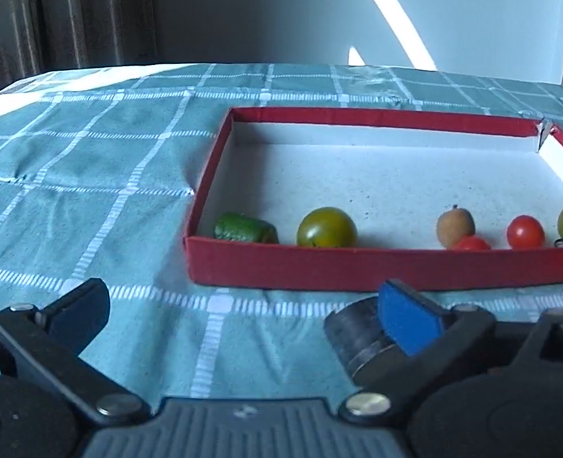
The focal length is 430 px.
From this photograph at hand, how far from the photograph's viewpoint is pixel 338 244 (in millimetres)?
230

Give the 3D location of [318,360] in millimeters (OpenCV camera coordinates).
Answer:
(18, 63, 197)

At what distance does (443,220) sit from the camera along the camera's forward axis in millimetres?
261

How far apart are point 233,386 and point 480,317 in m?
0.124

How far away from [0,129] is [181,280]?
1.169ft

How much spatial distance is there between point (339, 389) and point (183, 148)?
0.258 meters

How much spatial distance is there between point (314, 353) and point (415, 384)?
134mm

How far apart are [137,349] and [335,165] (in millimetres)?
219

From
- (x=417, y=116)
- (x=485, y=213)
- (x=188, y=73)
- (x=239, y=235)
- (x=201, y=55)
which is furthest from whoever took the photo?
(x=201, y=55)

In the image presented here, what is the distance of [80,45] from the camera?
0.871 m

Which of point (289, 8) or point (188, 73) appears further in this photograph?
point (289, 8)

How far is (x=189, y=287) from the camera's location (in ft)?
0.762

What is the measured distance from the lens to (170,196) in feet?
0.993

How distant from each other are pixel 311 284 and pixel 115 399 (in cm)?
17.0

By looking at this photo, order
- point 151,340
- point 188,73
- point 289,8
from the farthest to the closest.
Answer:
point 289,8 → point 188,73 → point 151,340

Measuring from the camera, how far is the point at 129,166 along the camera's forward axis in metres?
0.337

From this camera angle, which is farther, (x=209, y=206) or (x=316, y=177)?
(x=316, y=177)

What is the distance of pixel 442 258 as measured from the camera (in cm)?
21.2

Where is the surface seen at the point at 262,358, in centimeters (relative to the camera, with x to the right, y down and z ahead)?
(-0.8, 6.2, 19.7)

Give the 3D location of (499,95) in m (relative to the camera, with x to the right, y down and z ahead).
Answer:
(0.318, -0.181, 0.533)

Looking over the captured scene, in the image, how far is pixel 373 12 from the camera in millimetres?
1014

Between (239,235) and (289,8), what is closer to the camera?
(239,235)

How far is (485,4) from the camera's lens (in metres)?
0.893
